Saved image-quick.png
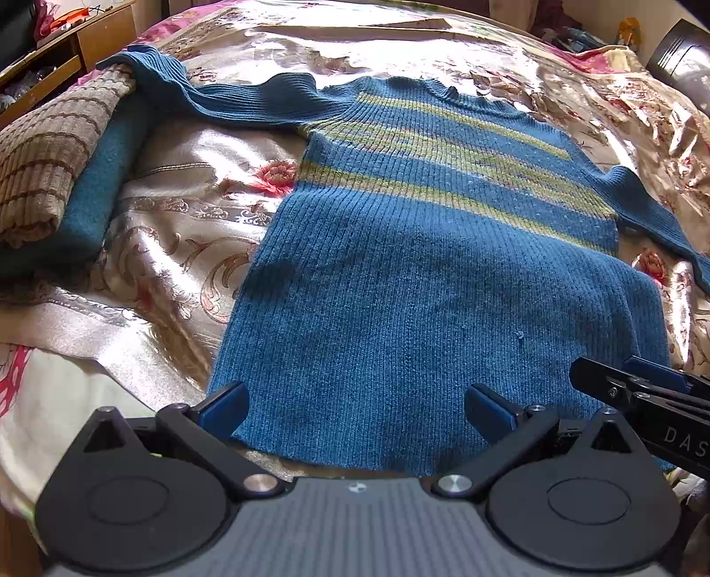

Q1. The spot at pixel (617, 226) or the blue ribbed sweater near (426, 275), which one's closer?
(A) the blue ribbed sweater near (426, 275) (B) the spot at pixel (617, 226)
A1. (A) the blue ribbed sweater near (426, 275)

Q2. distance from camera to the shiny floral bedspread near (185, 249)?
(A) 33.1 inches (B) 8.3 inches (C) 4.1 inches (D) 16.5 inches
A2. (B) 8.3 inches

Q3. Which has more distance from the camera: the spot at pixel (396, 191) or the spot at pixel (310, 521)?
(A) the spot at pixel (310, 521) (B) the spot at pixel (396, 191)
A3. (B) the spot at pixel (396, 191)

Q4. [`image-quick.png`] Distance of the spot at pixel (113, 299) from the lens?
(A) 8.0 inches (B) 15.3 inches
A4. (A) 8.0 inches

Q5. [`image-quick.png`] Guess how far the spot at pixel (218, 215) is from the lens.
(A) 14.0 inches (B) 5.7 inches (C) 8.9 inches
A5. (C) 8.9 inches

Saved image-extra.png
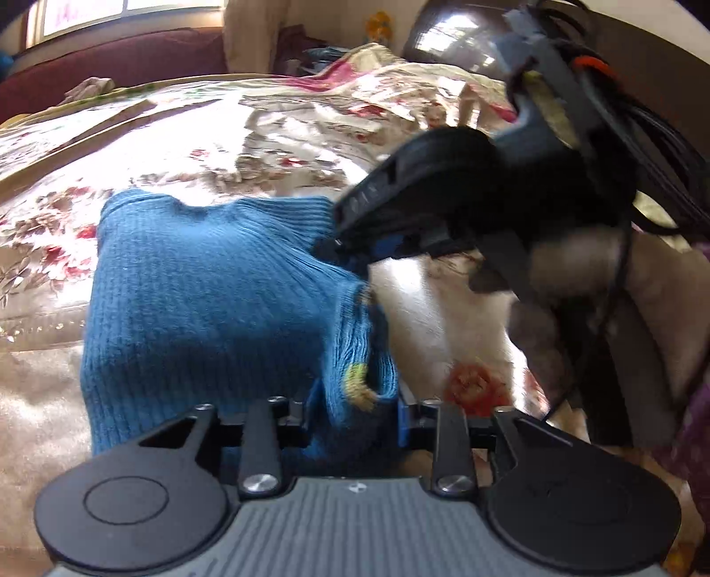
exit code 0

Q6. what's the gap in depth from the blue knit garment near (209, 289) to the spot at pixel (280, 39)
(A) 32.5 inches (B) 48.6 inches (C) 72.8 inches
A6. (B) 48.6 inches

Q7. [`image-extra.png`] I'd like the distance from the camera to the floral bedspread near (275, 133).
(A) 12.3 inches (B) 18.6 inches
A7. (B) 18.6 inches

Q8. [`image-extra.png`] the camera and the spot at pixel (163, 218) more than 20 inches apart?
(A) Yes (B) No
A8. (B) No

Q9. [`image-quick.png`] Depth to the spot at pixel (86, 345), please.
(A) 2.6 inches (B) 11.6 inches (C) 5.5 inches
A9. (C) 5.5 inches

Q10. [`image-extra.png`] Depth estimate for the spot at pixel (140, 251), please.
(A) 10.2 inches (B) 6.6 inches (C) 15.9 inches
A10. (B) 6.6 inches

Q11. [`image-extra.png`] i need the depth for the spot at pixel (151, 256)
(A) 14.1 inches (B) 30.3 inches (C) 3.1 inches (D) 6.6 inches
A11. (D) 6.6 inches

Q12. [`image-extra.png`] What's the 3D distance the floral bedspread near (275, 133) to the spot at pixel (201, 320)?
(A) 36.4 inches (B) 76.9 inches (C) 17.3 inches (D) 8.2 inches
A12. (C) 17.3 inches

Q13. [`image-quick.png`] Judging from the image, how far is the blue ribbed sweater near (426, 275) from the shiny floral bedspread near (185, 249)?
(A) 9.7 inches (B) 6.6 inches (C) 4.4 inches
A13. (B) 6.6 inches

